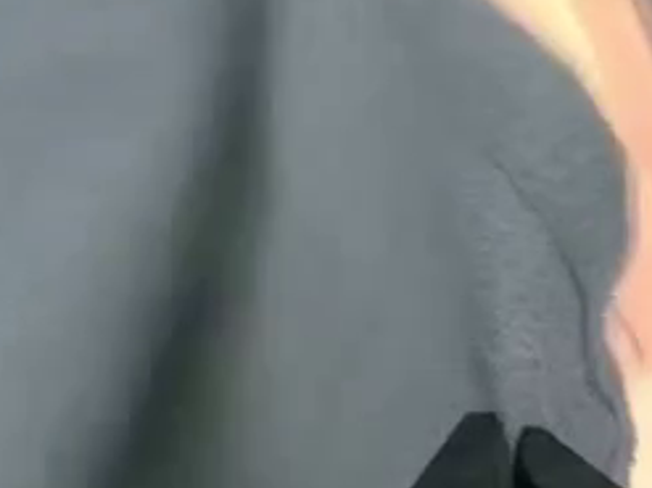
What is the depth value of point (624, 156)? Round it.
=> 23cm
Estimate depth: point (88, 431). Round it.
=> 21cm
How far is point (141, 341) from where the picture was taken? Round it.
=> 21cm
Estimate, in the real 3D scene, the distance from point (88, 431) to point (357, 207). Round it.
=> 9cm
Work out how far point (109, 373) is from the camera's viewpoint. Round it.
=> 21cm
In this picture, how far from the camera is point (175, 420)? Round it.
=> 21cm
